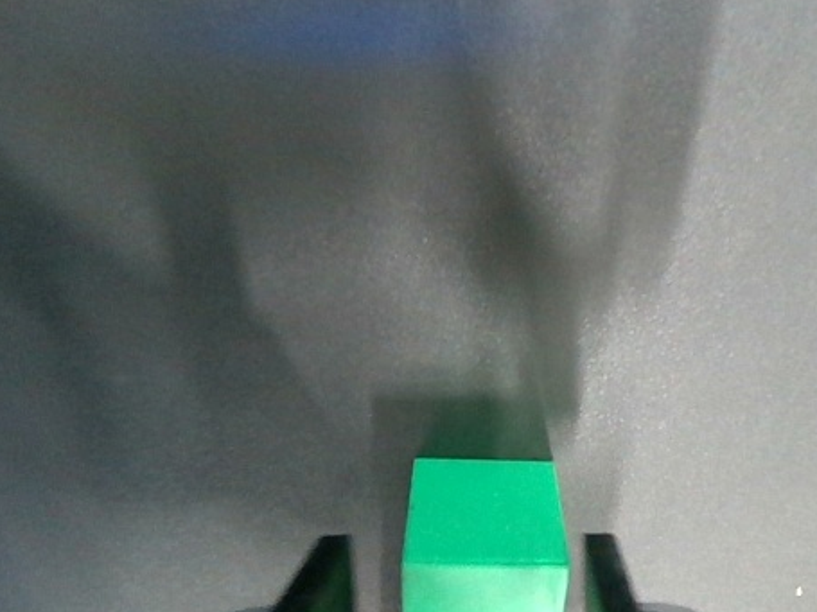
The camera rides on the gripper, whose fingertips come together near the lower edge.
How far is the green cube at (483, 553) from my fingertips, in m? 0.038 m
